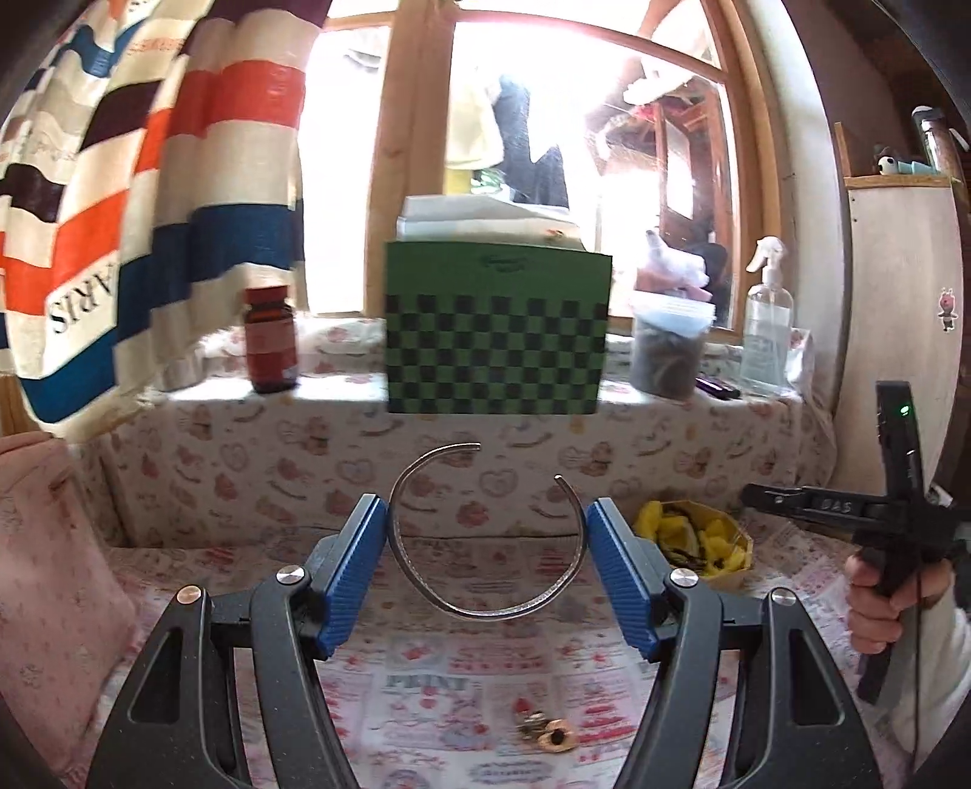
[request] If this camera image were flipped horizontally once, which side of the red jar would the spray bottle seen at x=766, y=335 be on: left or right?
[reply] Left
[request] To push the red jar toward the spray bottle seen at x=766, y=335, should I put my hand on the left or right side of the red jar, as seen from the camera?
[reply] Left
